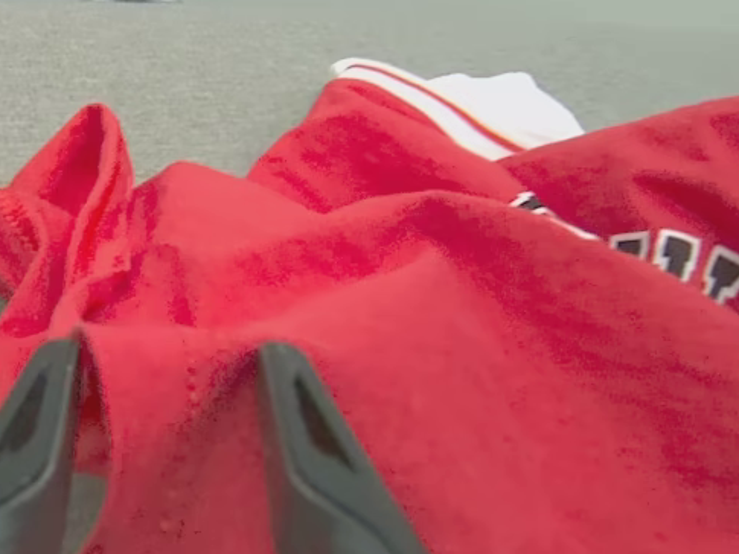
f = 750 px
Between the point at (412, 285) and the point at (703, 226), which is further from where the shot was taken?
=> The point at (703, 226), I'd say.
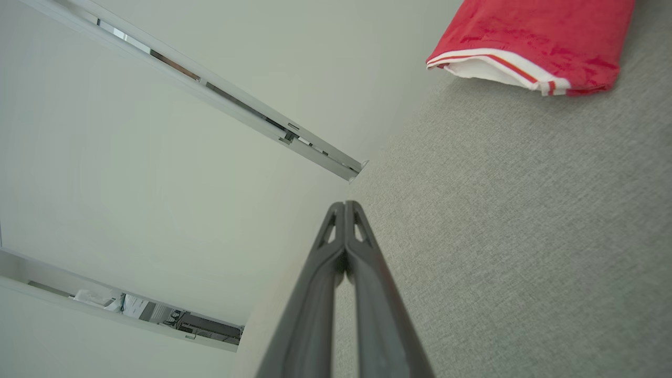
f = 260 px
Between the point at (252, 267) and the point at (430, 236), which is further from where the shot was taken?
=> The point at (252, 267), I'd say.
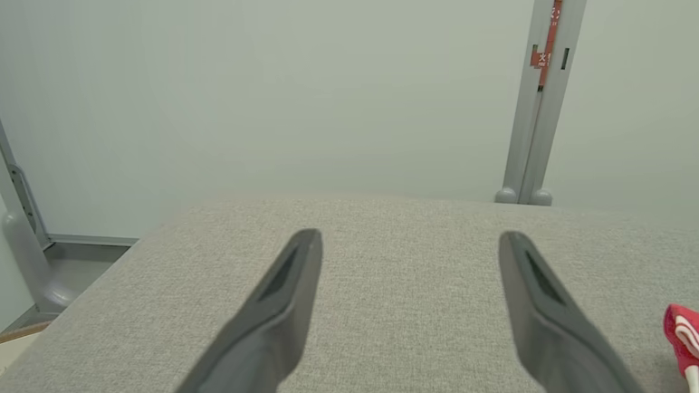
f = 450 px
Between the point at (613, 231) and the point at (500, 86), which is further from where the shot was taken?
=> The point at (500, 86), I'd say.
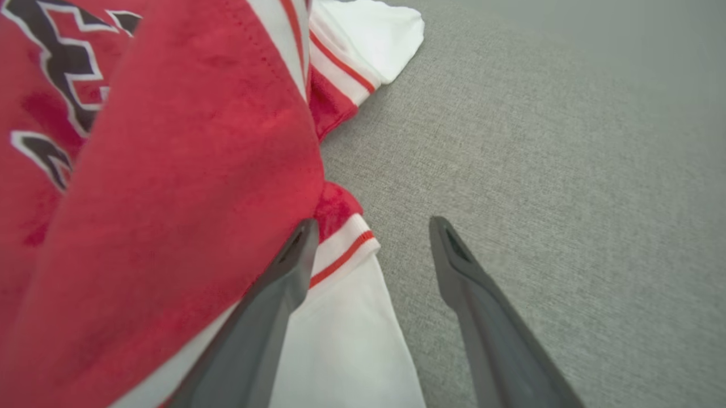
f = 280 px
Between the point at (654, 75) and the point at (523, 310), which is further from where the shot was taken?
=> The point at (654, 75), I'd say.
